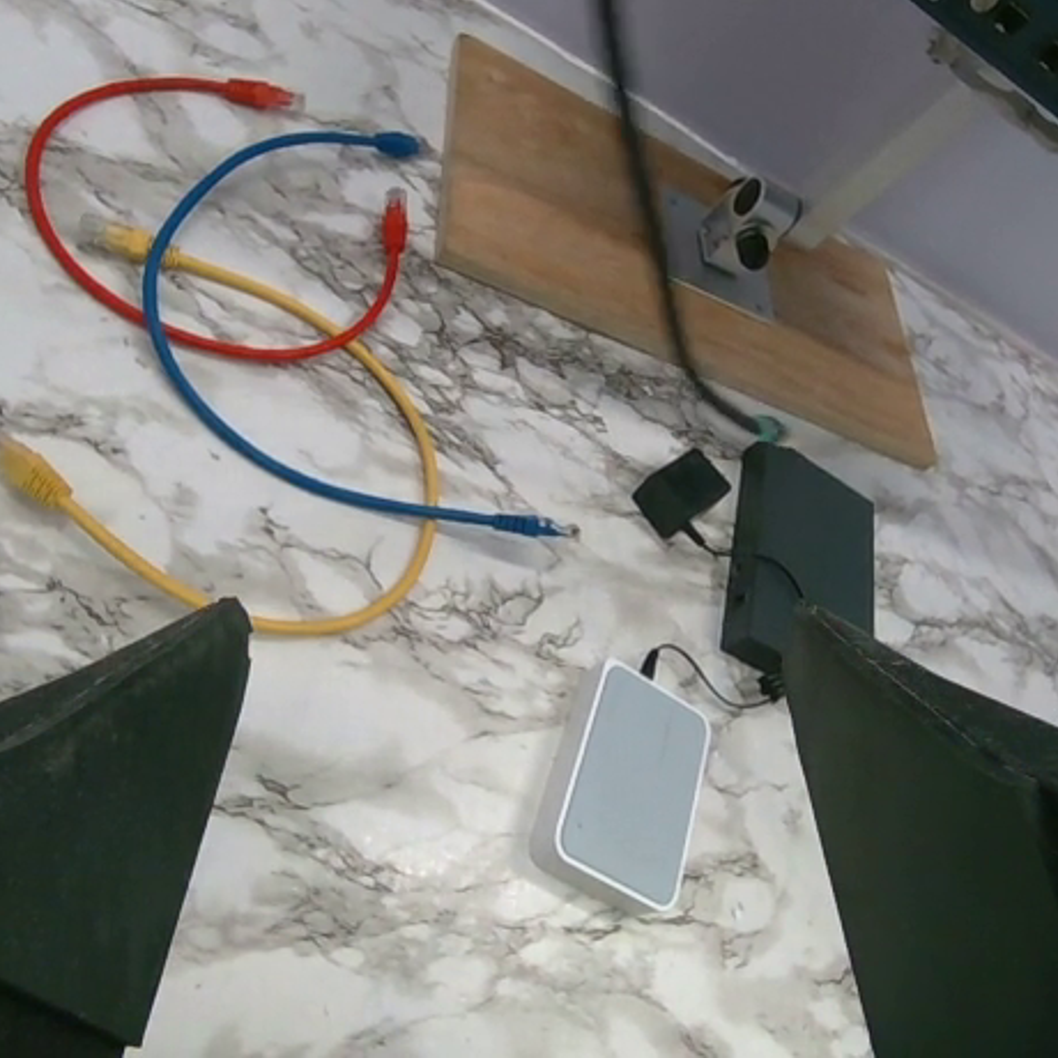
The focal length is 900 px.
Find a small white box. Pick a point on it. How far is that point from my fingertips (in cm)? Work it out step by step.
Where the fingertips would meet: pixel (514, 630), depth ~ 14.9 cm
Small white box: pixel (610, 833), depth ~ 40.4 cm
Forward = object depth - fingertip depth = 40.4 - 14.9 = 25.5 cm
Right of the fingertips ~ 3.2 cm
Down from the fingertips ~ 12.3 cm
Straight-line distance = sqrt(forward**2 + right**2 + down**2) = sqrt(25.5**2 + 3.2**2 + 12.3**2) = 28.5 cm
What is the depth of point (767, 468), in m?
0.58
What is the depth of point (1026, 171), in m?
0.80
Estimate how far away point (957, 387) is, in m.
0.83
